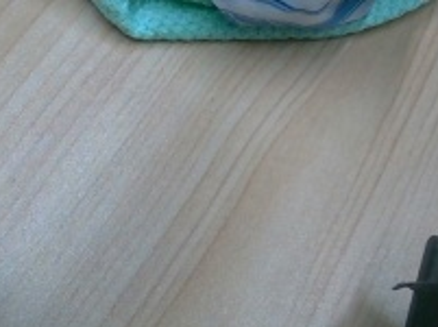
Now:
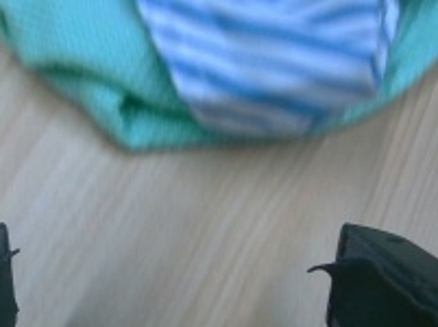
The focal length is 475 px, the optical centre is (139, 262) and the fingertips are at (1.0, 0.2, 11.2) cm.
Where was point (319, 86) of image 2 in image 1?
out of view
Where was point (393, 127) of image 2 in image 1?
[419, 36]
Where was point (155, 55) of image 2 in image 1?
out of view
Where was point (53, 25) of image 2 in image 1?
out of view
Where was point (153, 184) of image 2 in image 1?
[155, 76]
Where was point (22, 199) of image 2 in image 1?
[10, 82]
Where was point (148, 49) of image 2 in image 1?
out of view
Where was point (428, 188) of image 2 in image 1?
out of view
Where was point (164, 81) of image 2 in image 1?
out of view
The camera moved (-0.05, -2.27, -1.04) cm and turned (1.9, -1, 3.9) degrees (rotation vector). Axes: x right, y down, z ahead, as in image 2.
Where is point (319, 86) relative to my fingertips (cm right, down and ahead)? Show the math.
Match in image 1: out of view, so can't triangulate
Depth by eye: about 11.8 cm
Right of the camera = (x - centre x) * depth / focal length = (319 - 139) * 11.8 / 475 = 4.5 cm
Down from the camera = (y - centre y) * depth / focal length = (86 - 262) * 11.8 / 475 = -4.4 cm
Offset = (right, down, depth) - fingertips = (4.5, -4.4, 11.8) - (1.0, 0.2, 11.2) = (3.5, -4.6, 0.6) cm
Between the fingers? no
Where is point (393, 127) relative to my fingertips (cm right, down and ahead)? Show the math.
Match in image 1: (419, 36)
Lens distortion: small
Without the rotation = (419, 36) rotated by (-1.9, 1, -3.9) degrees = (410, 34)
Parallax in y = 34 - 127 = -93 px
Pixels from centre = 34 - 262 = -228 px
Depth = (focal length * move down - pixels from centre * move ahead) / parallax = (475 * (-2.27) - (-228) * (-1.04)) / (-93) = (-1078.25 - 237.12) / (-93) = -1315.37 / (-93) = 14.1 cm
Right of the camera = (x - centre x) * depth / focal length = (393 - 139) * 14.1 / 475 = 7.5 cm
Down from the camera = (y - centre y) * depth / focal length = (127 - 262) * 14.1 / 475 = -4.0 cm
Offset = (right, down, depth) - fingertips = (7.5, -4.0, 14.1) - (1.0, 0.2, 11.2) = (6.5, -4.2, 2.9) cm
Between the fingers? no
